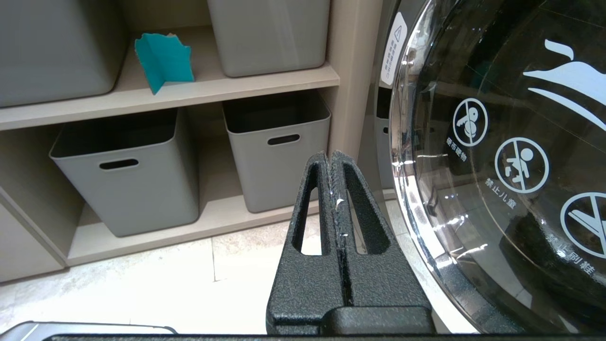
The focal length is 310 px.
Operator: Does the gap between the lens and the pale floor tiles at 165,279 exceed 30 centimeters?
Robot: Yes
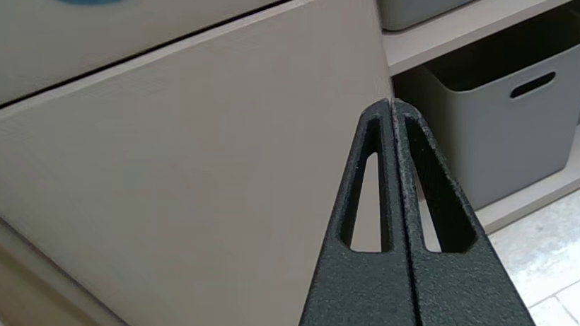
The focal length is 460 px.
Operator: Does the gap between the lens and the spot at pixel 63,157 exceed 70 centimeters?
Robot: No
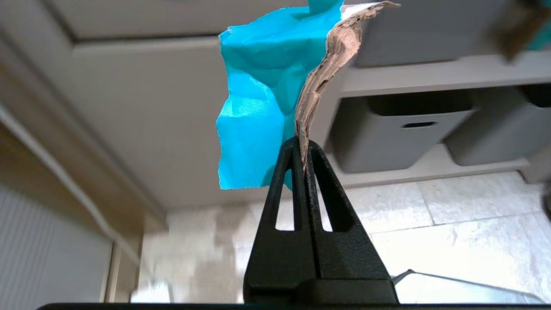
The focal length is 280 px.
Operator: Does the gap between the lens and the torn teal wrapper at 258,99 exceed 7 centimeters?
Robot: Yes
